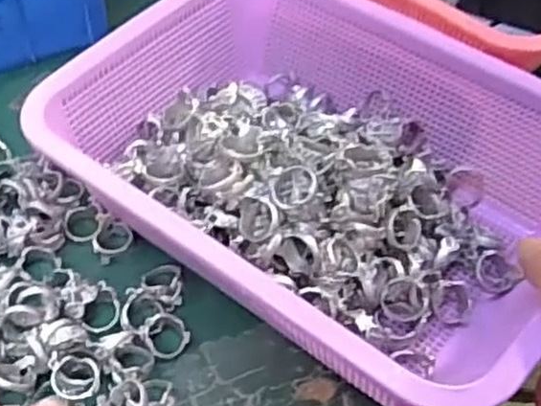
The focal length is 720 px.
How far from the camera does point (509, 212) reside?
463 mm

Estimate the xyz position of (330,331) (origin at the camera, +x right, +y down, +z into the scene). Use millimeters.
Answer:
(27, 59, 327)

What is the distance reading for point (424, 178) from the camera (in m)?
0.457

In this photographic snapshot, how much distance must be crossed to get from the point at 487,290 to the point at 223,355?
16.1 centimetres

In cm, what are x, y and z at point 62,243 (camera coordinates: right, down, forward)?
(-12.8, 2.5, 43.4)

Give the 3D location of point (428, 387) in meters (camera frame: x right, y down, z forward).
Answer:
(0.066, 0.078, 0.305)

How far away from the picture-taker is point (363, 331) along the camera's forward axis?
0.376m

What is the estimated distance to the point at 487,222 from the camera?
0.462 m

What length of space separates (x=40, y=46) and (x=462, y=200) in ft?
1.050

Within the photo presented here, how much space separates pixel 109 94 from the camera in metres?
0.453

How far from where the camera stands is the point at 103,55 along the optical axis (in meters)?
0.439

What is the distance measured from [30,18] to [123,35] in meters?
0.113

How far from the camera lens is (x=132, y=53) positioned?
456 millimetres

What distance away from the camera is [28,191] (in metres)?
0.443

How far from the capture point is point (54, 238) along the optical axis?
434 mm
